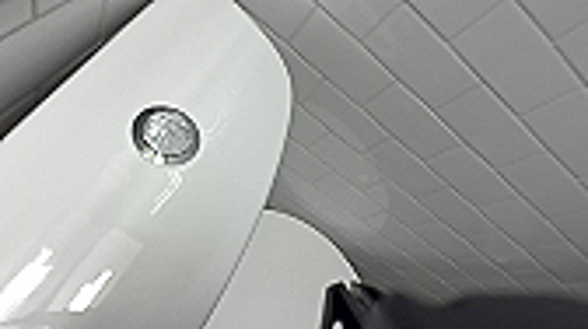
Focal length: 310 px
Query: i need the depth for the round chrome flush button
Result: 27.5 centimetres
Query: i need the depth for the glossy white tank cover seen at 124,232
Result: 23.3 centimetres
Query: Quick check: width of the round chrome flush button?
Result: 5.2 centimetres
